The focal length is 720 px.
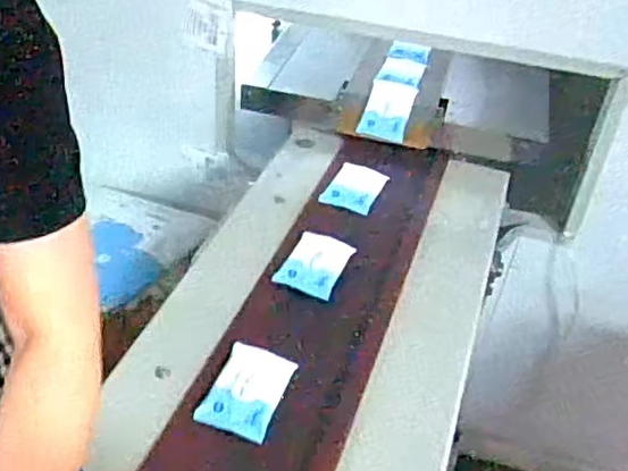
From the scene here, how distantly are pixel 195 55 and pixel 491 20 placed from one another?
2.427ft

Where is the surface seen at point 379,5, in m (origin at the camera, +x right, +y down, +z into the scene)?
(0.146, -0.522, 1.653)

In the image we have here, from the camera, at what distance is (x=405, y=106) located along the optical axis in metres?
1.799

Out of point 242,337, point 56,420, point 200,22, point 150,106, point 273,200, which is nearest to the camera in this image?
point 56,420

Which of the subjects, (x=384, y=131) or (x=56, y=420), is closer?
(x=56, y=420)

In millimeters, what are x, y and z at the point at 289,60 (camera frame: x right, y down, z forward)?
(-70, -472, 1947)

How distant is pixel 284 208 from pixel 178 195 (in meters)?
0.624

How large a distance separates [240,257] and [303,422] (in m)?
0.412

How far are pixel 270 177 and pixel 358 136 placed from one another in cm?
30.0

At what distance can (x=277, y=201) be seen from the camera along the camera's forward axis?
4.661 feet

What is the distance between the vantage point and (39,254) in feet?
1.898

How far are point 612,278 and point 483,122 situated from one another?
971mm

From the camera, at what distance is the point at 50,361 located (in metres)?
0.587

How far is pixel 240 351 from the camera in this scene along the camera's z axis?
1007 mm

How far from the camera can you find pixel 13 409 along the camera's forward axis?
585 millimetres

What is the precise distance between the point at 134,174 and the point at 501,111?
990 mm

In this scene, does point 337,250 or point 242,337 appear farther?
point 337,250

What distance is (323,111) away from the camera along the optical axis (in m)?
1.804

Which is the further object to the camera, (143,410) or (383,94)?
(383,94)

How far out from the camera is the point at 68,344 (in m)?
0.599

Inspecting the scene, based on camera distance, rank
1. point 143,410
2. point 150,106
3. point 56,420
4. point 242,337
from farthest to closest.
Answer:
point 150,106 → point 242,337 → point 143,410 → point 56,420

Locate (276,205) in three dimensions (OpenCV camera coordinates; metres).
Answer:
(-0.077, -0.059, 1.432)

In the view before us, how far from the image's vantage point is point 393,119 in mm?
1769
